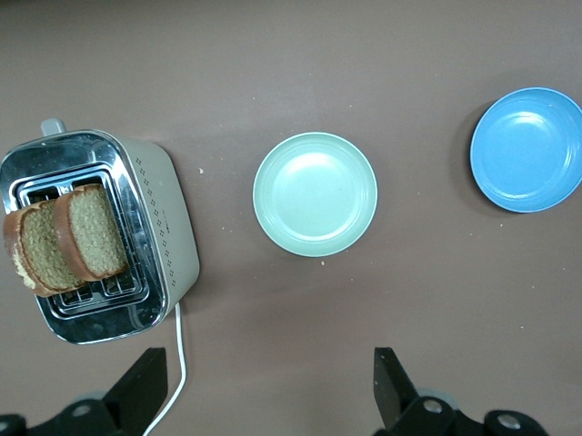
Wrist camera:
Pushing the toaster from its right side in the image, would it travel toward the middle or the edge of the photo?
The edge
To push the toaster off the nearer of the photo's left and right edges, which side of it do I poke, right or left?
Right
